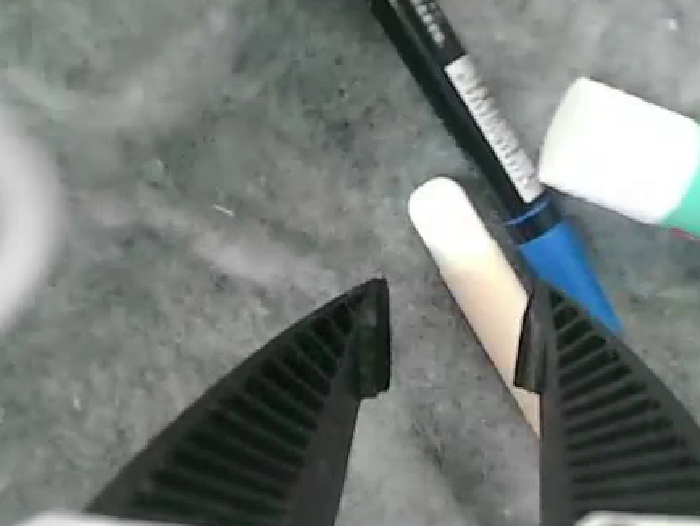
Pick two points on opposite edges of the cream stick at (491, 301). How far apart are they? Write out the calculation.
Real size ≈ 1.3 cm
Endpoints: (464, 317), (521, 284)
Size in pixels = √((521 − 464)² + (317 − 284)²) = 66 px
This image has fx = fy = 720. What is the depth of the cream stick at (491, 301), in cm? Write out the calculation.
Depth = focal length × real size ÷ size in pixels = 720 × 1.3 ÷ 66 = 14.2 cm
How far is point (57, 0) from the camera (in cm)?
13.2
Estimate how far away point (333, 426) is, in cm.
10.3
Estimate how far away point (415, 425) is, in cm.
14.6
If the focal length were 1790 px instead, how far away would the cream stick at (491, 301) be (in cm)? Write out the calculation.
Depth = focal length × real size ÷ size in pixels = 1790 × 1.3 ÷ 66 = 35.3 cm
